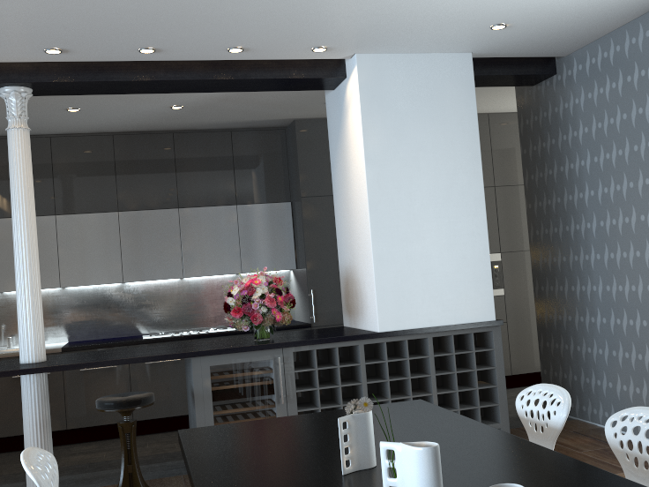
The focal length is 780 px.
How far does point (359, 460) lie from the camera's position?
2.61 metres

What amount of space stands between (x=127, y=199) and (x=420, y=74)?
11.5 feet

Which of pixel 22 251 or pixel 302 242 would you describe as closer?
pixel 22 251

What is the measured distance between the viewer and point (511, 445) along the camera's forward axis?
2.79 m

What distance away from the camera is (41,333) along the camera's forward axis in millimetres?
5576

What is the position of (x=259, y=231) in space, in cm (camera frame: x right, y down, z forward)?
(-68, -13, 824)

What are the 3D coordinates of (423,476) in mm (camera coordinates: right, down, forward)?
(267, 629, 2107)

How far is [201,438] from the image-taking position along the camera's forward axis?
339 centimetres

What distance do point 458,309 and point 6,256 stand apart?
4484mm

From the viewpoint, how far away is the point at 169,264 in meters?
8.01

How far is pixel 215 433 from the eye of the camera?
346cm

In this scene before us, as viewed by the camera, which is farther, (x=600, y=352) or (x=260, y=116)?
(x=260, y=116)

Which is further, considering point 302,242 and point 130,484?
point 302,242

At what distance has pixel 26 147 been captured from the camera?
18.4ft

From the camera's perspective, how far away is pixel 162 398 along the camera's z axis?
7510 mm

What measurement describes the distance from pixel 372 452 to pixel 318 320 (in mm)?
5280

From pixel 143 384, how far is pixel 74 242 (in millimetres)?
1584

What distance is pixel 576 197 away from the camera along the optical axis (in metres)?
6.33

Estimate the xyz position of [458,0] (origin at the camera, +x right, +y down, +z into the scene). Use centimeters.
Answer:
(82, -149, 478)

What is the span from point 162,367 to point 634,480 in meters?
5.50

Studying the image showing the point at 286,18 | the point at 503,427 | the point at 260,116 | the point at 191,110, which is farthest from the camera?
the point at 260,116

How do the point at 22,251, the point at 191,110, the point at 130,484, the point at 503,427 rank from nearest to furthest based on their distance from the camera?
the point at 130,484 → the point at 22,251 → the point at 503,427 → the point at 191,110

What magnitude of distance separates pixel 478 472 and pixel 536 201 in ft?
15.9
